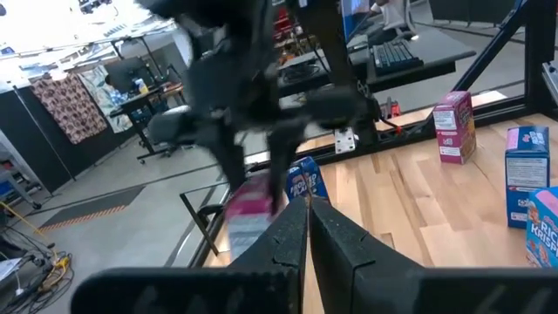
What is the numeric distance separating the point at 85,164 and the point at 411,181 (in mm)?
6009

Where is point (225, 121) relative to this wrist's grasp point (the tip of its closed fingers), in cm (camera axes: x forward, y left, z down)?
(14.1, 6.0, -5.3)

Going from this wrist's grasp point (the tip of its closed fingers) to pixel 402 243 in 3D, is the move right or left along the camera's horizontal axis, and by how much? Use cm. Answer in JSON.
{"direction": "right", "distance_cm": 17.8}

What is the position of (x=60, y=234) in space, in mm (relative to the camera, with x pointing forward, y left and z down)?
(3259, 2578, 869)

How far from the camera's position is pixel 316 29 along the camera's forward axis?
51.4cm

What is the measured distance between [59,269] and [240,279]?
3.325 m

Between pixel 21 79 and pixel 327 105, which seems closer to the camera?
pixel 327 105

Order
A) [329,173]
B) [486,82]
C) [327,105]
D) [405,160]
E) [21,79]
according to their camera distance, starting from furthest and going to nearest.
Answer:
1. [21,79]
2. [486,82]
3. [329,173]
4. [405,160]
5. [327,105]

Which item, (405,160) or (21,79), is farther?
(21,79)

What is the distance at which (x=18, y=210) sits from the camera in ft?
14.055

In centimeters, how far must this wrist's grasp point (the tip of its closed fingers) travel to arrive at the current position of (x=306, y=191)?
40.5

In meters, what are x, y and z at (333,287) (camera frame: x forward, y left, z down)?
(0.072, -0.013, 0.033)

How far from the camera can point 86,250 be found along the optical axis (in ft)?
8.890

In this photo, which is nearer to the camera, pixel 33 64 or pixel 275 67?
pixel 275 67

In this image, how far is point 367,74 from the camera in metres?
1.079

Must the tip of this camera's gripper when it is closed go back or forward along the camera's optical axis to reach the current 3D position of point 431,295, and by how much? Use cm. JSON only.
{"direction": "back", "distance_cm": 7.4}

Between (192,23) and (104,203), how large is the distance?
4145 mm

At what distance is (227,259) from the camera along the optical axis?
1.724 ft

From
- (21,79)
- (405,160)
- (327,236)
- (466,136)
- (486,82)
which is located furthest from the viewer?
(21,79)

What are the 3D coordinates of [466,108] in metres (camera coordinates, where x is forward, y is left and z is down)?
(0.533, -0.353, -0.097)

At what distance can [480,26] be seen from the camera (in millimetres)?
4989

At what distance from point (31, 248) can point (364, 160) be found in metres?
3.712

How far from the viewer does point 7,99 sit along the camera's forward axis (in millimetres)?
4293

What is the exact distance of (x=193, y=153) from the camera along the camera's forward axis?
422.8cm

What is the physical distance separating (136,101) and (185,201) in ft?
14.104

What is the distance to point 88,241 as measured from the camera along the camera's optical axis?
286.1cm

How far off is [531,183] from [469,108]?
238 millimetres
